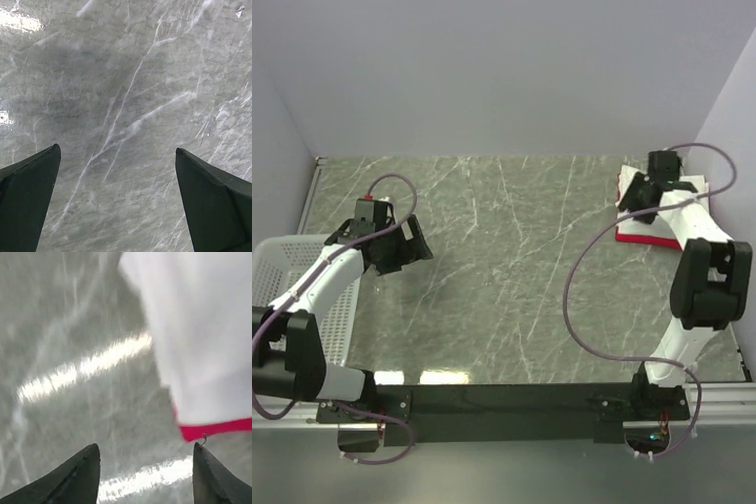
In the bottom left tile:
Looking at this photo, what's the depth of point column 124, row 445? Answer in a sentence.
Measured from the camera, point column 124, row 445 is 250 millimeters away.
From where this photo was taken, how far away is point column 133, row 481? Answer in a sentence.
The picture puts point column 133, row 481 at a depth of 254 millimeters.
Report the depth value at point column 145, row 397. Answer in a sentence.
The distance between the lens and point column 145, row 397 is 238 millimeters.
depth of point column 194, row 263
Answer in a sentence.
The z-distance from the camera to point column 194, row 263 is 171 millimeters.
